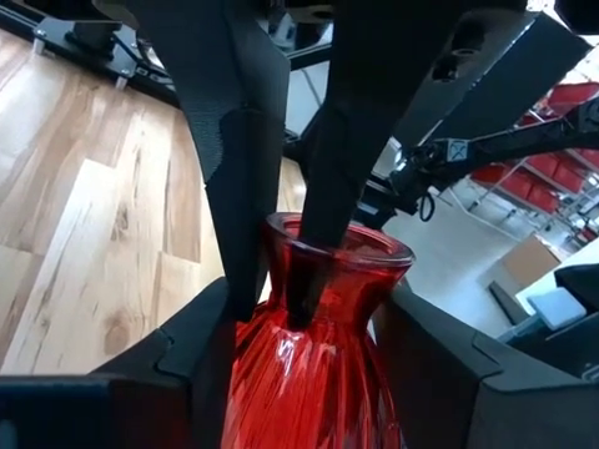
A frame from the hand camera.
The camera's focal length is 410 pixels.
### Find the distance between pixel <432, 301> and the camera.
2.58 m

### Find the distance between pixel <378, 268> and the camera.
0.09 m

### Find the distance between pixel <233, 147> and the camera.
0.08 m

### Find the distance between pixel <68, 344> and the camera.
0.27 m

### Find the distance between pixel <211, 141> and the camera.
0.08 m

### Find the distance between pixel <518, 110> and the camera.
3.59 m

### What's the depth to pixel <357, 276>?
0.09 m

